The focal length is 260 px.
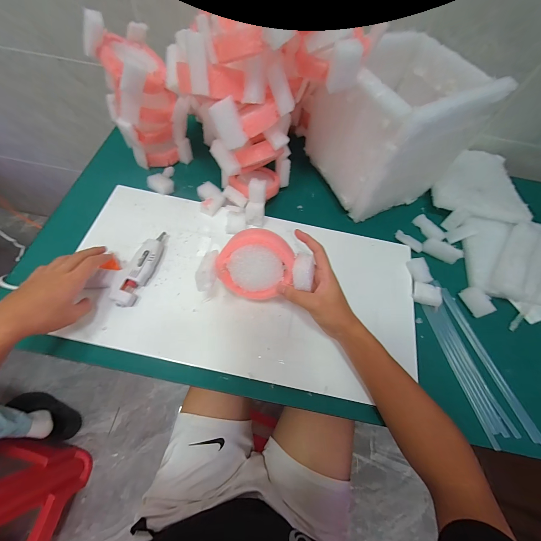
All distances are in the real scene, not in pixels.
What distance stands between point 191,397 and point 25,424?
2.532ft

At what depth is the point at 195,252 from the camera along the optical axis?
0.475 m

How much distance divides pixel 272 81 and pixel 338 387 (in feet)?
1.478

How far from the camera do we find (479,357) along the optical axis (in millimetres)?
438

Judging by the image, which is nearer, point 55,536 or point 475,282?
point 475,282

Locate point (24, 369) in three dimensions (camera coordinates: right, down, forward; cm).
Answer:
(-98.8, 39.7, 105.1)

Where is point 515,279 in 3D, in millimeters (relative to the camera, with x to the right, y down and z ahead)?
(454, 17, 485)

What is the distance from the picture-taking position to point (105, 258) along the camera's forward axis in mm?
418

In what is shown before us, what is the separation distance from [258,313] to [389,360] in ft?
0.660

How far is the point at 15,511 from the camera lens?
2.315 ft

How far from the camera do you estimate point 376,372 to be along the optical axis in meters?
0.352

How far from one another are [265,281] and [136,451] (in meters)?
1.006

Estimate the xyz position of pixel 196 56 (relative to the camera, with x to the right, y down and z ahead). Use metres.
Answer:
(-0.093, -0.270, 0.330)

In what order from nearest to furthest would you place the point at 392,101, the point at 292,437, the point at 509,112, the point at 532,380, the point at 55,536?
the point at 392,101
the point at 292,437
the point at 532,380
the point at 509,112
the point at 55,536

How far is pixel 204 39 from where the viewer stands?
0.320 m

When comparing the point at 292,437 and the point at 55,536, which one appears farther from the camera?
the point at 55,536

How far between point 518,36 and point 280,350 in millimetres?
712

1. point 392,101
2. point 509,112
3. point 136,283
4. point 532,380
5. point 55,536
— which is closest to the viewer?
point 392,101

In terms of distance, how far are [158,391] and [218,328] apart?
2.804ft

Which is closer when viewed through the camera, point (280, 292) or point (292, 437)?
point (280, 292)

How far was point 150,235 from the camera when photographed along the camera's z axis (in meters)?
0.485

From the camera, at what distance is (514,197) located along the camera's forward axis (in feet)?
1.895

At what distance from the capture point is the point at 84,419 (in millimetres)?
1028
